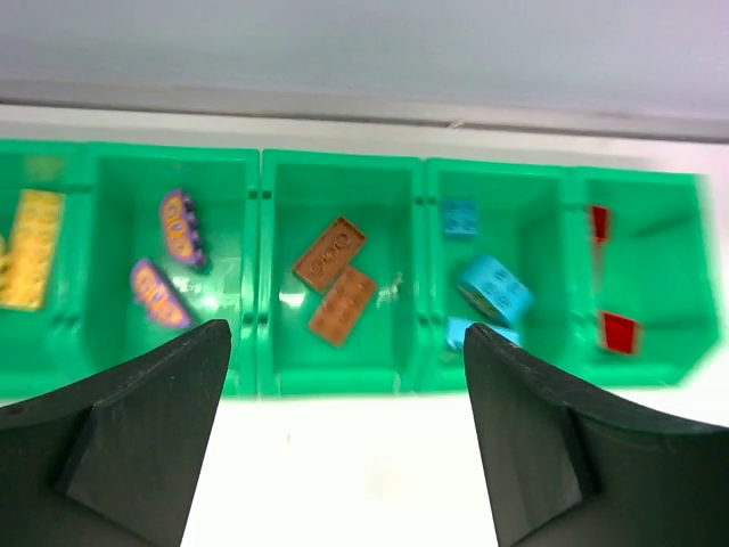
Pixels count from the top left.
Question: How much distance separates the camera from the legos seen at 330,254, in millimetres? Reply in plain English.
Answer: From the viewpoint of this photo, the legos seen at 330,254 is 380 millimetres away.

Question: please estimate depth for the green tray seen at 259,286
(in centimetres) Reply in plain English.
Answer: From the viewpoint of this photo, the green tray seen at 259,286 is 30.1 centimetres away.

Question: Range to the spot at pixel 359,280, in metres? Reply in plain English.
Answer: Along the camera's viewing axis, the spot at pixel 359,280 is 0.379 metres out.

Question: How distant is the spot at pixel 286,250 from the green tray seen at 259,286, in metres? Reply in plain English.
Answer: The vector from the green tray seen at 259,286 to the spot at pixel 286,250 has a length of 0.088 metres.

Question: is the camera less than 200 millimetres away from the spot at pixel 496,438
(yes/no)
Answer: Yes.

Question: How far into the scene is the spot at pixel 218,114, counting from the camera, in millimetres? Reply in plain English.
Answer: In camera coordinates, the spot at pixel 218,114 has a depth of 408 millimetres.

